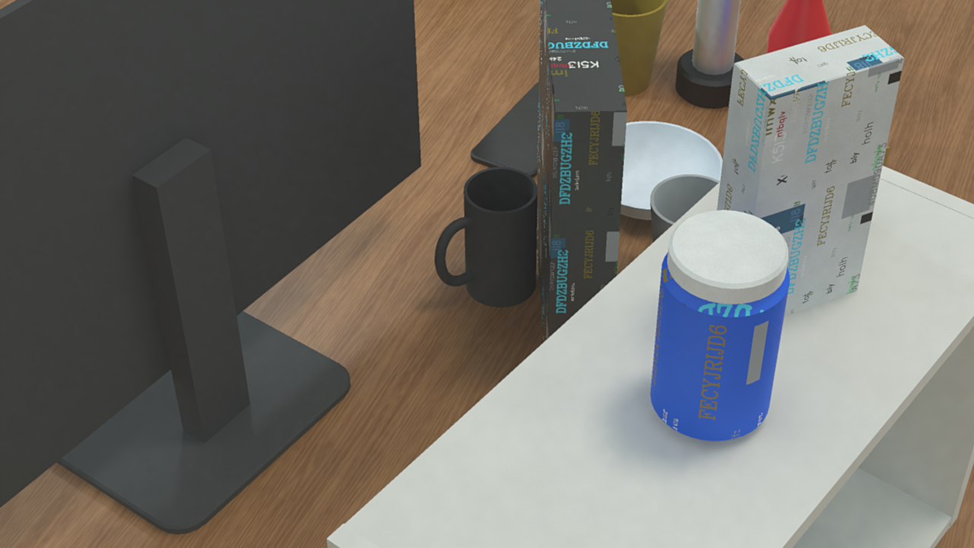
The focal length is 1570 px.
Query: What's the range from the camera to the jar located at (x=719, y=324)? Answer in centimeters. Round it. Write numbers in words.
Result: Eighty-five centimetres.
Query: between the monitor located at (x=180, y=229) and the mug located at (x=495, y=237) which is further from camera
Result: The mug.
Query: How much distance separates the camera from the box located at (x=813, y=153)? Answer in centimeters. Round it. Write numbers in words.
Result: Ninety-one centimetres.
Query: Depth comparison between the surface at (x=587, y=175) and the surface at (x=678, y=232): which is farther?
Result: The surface at (x=587, y=175).
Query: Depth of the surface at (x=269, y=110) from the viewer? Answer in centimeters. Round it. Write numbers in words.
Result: One hundred twenty-four centimetres.
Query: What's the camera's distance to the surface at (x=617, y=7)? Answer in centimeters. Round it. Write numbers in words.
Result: One hundred sixty-seven centimetres.
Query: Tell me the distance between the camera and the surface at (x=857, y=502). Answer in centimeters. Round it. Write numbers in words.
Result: One hundred twenty-four centimetres.
